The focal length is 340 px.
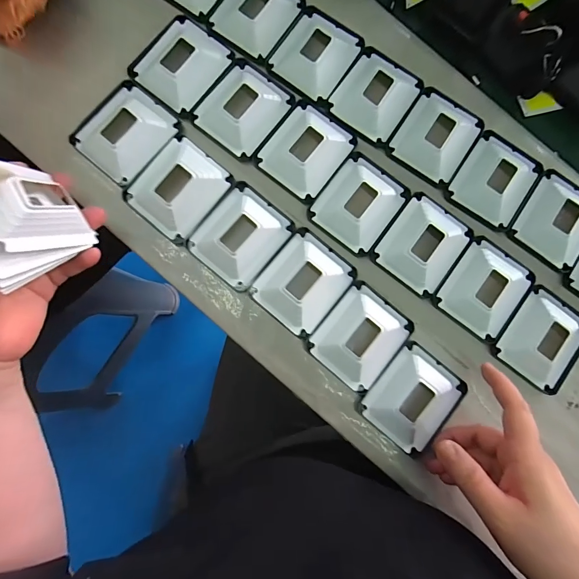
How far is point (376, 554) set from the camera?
0.20 metres

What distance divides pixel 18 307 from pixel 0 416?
0.246 ft

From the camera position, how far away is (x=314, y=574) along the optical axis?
189 millimetres

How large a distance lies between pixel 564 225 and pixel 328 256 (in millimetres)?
215

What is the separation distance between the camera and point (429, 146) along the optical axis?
0.31 meters

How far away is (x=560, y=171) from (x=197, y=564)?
17.32 inches

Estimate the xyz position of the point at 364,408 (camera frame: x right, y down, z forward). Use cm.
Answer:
(6.5, 10.3, 29.7)

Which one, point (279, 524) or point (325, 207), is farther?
point (325, 207)

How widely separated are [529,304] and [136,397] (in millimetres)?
1086

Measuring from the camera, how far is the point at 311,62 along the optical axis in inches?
12.40

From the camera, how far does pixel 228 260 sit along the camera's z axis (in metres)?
0.29

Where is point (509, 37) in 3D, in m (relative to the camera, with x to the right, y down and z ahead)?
(0.214, -0.246, 0.336)

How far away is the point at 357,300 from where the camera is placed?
0.30 metres

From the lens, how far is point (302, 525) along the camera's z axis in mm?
211

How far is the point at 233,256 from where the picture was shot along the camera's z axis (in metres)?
0.29

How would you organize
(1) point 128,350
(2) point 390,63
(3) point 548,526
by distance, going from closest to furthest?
(3) point 548,526, (2) point 390,63, (1) point 128,350

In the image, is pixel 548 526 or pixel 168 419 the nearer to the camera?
pixel 548 526

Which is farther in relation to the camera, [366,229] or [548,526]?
[366,229]

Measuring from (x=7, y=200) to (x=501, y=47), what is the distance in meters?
0.45

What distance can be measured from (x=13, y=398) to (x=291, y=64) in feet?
1.17

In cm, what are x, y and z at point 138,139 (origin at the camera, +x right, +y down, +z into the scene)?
(-13.2, -13.1, 30.1)

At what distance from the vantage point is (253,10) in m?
0.32

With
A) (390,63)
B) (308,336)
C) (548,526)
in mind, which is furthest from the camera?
(390,63)
